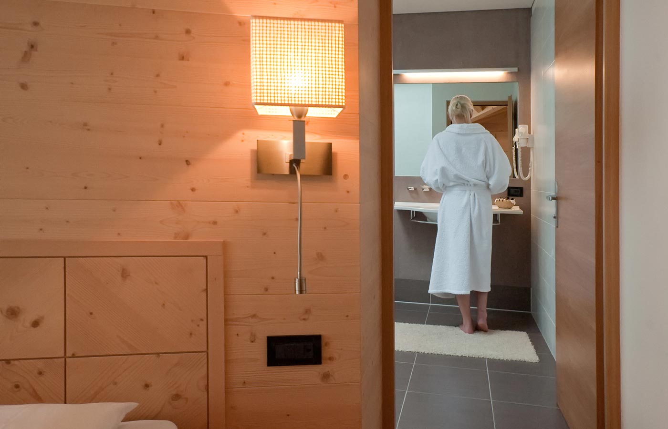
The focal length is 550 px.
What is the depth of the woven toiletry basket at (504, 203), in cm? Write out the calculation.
Edge pixels: (493, 202), (515, 204)
True span ≈ 16.8 cm
Span in the image = √((515 - 493)² + (204 - 202)²) = 22 px
Distance from the camera = focal length × true span / span in the image = 550 × 16.8 / 22 = 420.0 cm
